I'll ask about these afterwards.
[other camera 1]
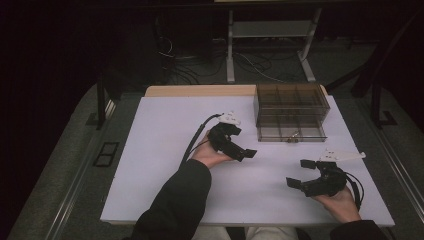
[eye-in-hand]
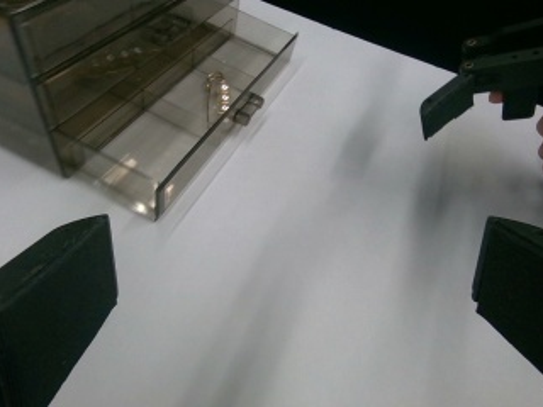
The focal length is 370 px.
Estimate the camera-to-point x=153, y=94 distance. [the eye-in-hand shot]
282 mm.

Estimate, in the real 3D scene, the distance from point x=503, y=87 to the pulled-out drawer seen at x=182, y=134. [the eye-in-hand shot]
213 mm.

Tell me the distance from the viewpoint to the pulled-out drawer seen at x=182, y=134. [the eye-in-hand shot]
273 mm.

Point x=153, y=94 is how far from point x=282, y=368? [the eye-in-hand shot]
216 mm.

